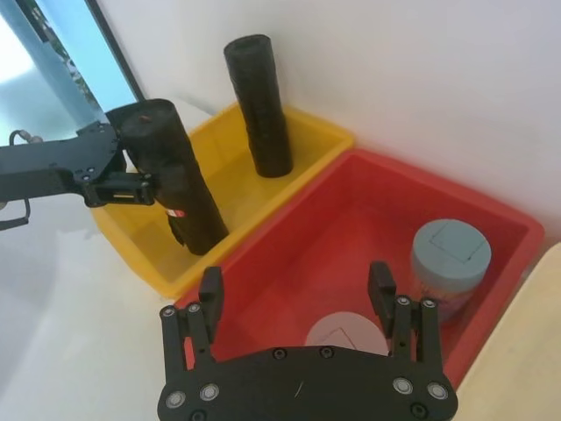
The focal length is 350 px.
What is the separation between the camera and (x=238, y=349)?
30.1cm

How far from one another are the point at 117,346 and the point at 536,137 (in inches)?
15.34

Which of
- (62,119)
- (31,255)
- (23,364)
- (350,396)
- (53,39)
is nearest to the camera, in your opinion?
(350,396)

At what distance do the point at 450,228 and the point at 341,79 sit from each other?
17.7 cm

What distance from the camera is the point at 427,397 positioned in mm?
97

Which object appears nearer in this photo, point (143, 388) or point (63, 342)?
point (143, 388)

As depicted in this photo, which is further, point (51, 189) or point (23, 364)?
point (23, 364)

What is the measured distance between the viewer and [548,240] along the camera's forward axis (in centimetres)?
27.2

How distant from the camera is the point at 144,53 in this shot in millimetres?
644

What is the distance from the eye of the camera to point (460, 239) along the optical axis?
23.6 cm

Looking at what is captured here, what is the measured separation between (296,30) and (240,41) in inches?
2.22

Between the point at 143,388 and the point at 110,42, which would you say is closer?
the point at 143,388

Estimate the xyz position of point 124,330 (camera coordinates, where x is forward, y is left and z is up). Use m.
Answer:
(0.336, 0.155, -0.118)

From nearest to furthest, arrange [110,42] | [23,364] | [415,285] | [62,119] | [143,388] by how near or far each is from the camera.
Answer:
1. [415,285]
2. [143,388]
3. [23,364]
4. [110,42]
5. [62,119]

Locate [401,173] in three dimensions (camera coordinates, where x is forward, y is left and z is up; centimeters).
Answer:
(31.1, -10.8, 3.4)

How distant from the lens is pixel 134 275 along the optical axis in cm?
37.4

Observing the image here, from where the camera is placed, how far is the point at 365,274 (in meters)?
0.323

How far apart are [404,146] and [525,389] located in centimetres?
21.5

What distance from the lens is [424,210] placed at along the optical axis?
316 millimetres

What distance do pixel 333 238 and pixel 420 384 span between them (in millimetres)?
255

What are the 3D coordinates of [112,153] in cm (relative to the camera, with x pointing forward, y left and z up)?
(26.3, 13.0, 4.3)

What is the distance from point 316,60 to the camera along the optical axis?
342mm

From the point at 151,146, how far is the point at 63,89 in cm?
218.0
